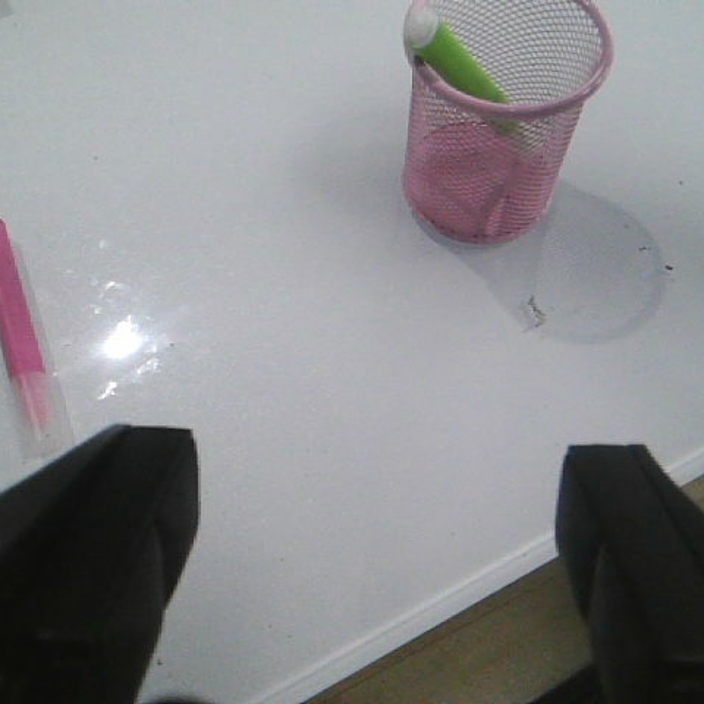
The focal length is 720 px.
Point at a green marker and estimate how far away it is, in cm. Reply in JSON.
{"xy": [429, 37], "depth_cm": 28.4}
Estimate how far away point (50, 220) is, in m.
0.37
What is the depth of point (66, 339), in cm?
34.3
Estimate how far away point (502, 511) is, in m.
0.31
